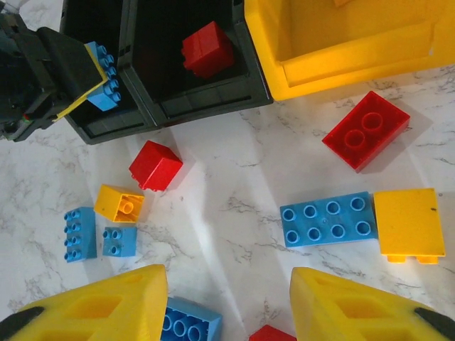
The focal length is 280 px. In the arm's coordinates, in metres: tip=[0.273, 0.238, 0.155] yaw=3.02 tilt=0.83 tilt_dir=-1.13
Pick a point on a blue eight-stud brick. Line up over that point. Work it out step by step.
Blue eight-stud brick: at (326, 219)
Spot straight below the gripper: (325, 259)
Gap right in the image ≈ 0.007 m
Gap up in the image ≈ 0.028 m
Image right, in the arm's axes = (cos(yaw), sin(yaw)) = (cos(3.02), sin(3.02)) = (-0.993, 0.121)
Image up, in the arm's axes = (-sin(yaw), cos(yaw)) = (-0.121, -0.993)
Move = gap right * image right + gap up * image up = 0.007 * (-0.993, 0.121) + 0.028 * (-0.121, -0.993) = (-0.010, -0.027) m
Goal = tip + move = (0.273, 0.238) + (-0.010, -0.027) = (0.263, 0.211) m
Distance to move = sqrt((-0.010)^2 + (-0.027)^2) = 0.029 m
Lined up before the move (within 0.02 m)? 0.029 >= 0.02, so no
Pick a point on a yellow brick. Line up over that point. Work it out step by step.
Yellow brick: at (405, 223)
Spot straight below the gripper: (325, 259)
Gap right in the image ≈ 0.055 m
Gap up in the image ≈ 0.023 m
Image right, in the arm's axes = (cos(yaw), sin(yaw)) = (cos(3.02), sin(3.02)) = (-0.993, 0.121)
Image up, in the arm's axes = (-sin(yaw), cos(yaw)) = (-0.121, -0.993)
Move = gap right * image right + gap up * image up = 0.055 * (-0.993, 0.121) + 0.023 * (-0.121, -0.993) = (-0.057, -0.016) m
Goal = tip + move = (0.273, 0.238) + (-0.057, -0.016) = (0.216, 0.222) m
Distance to move = sqrt((-0.057)^2 + (-0.016)^2) = 0.059 m
Lined up before the move (within 0.02 m)? 0.059 >= 0.02, so no
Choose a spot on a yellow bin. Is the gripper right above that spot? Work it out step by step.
Yellow bin: at (341, 50)
Spot straight below the gripper: (325, 259)
Gap right in the image ≈ 0.032 m
Gap up in the image ≈ 0.139 m
Image right, in the arm's axes = (cos(yaw), sin(yaw)) = (cos(3.02), sin(3.02)) = (-0.993, 0.121)
Image up, in the arm's axes = (-sin(yaw), cos(yaw)) = (-0.121, -0.993)
Move = gap right * image right + gap up * image up = 0.032 * (-0.993, 0.121) + 0.139 * (-0.121, -0.993) = (-0.049, -0.134) m
Goal = tip + move = (0.273, 0.238) + (-0.049, -0.134) = (0.224, 0.104) m
Distance to move = sqrt((-0.049)^2 + (-0.134)^2) = 0.143 m
Lined up (within 0.02 m)? 0.143 >= 0.02, so no
